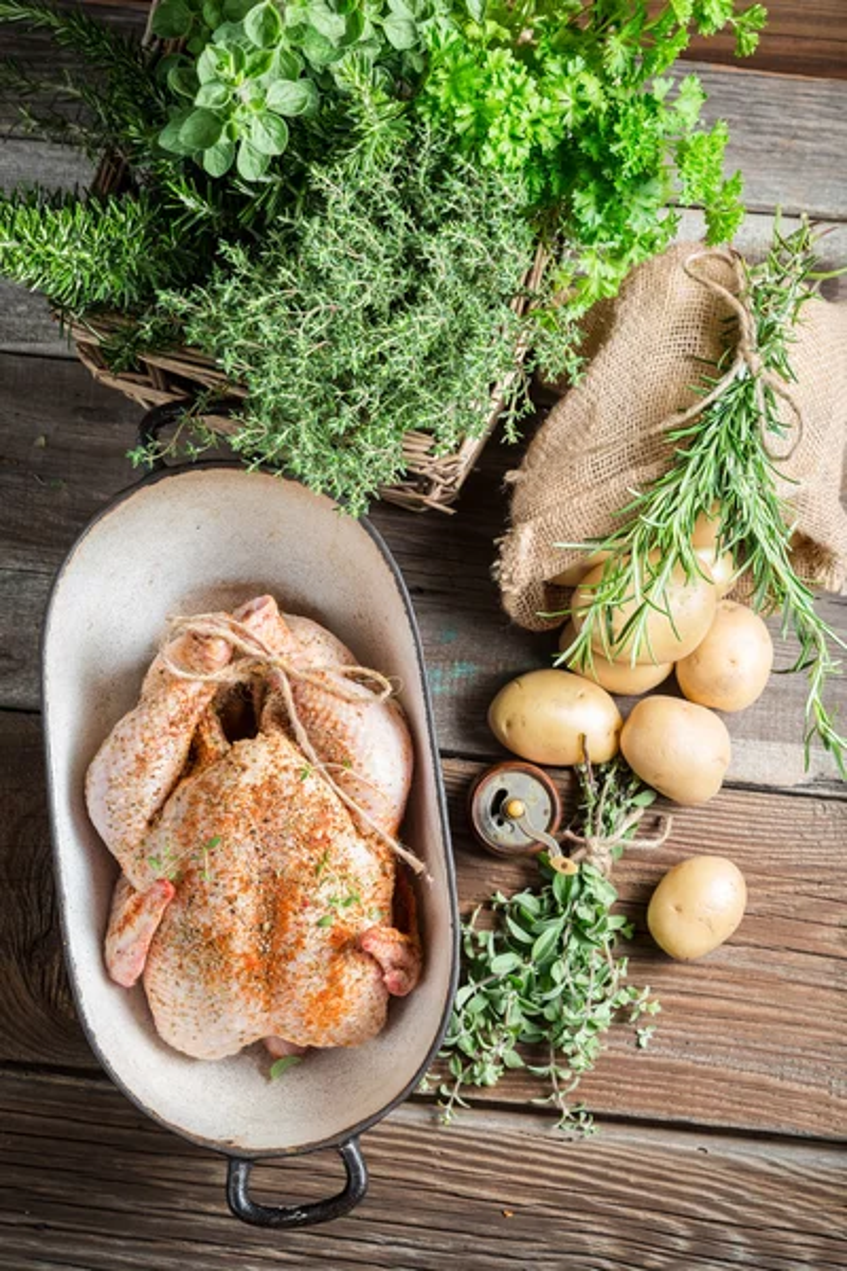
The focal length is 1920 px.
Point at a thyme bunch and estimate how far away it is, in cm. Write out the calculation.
Location: (375, 320)
Edges: (231, 435), (524, 219)
Size in the image = √((524 − 231)² + (435 − 219)²) = 364 px
True size ≈ 17.2 cm
Distance from the camera = focal length × true size / size in the image = 1920 × 17.2 / 364 = 90.7 cm
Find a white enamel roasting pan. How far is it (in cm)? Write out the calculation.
Location: (106, 674)
Edges: (195, 471), (284, 1221)
Size in the image = √((284 − 195)² + (1221 − 471)²) = 755 px
True size ≈ 41.2 cm
Distance from the camera = focal length × true size / size in the image = 1920 × 41.2 / 755 = 104.8 cm
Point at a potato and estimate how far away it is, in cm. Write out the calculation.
Location: (657, 625)
Edges: (572, 617), (712, 617)
Size in the image = 712 − 572 = 140 px
True size ≈ 7.6 cm
Distance from the camera = focal length × true size / size in the image = 1920 × 7.6 / 140 = 104.2 cm
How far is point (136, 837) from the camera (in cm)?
102.6
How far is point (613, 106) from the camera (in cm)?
89.0
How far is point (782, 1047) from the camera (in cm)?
112.2
